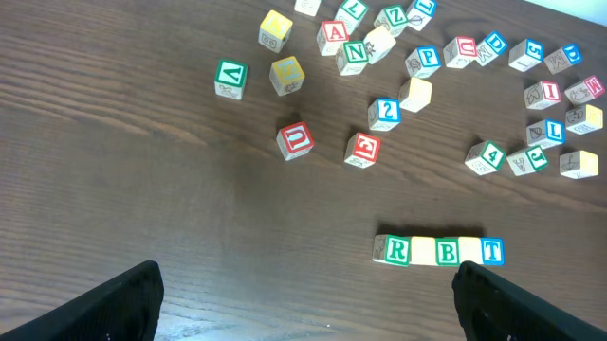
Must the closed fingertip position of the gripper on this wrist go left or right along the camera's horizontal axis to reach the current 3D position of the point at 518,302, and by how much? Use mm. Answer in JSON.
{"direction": "right", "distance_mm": 48}

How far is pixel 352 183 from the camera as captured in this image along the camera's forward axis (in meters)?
0.373

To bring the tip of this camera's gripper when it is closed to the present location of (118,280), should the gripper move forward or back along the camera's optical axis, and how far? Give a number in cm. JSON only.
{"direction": "back", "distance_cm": 1.8}

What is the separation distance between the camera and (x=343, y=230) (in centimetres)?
35.8

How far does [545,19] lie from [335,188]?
0.488 metres

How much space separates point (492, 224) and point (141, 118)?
45.1cm

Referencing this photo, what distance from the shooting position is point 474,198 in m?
0.407

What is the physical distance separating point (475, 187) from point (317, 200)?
0.221 m

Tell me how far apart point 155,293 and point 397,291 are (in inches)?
12.67

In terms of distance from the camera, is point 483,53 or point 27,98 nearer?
point 27,98

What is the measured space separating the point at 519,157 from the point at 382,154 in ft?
0.636

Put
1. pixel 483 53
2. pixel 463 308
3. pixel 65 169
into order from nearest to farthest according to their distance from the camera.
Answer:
pixel 463 308 → pixel 65 169 → pixel 483 53

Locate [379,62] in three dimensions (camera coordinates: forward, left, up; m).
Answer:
(0.422, -0.101, 0.149)

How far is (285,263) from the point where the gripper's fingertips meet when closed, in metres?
0.251

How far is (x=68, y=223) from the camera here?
11.75 inches

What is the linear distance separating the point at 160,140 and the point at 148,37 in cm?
12.8

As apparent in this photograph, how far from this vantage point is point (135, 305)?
0.267 feet

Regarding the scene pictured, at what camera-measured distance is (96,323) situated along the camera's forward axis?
0.067m

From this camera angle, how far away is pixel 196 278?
0.313m

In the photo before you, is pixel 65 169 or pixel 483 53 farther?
pixel 483 53

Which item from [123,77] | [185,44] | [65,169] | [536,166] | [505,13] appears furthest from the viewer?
[505,13]

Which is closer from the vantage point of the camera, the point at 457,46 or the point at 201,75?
the point at 201,75

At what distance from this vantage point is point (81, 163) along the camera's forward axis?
0.313 metres

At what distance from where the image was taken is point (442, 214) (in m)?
0.392

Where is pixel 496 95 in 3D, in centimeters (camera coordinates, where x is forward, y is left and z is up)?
(45.6, -28.4, 11.3)

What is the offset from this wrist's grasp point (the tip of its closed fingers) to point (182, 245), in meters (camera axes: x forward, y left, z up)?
(0.221, 0.126, -0.044)

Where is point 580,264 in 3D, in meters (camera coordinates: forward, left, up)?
(0.422, -0.380, -0.130)
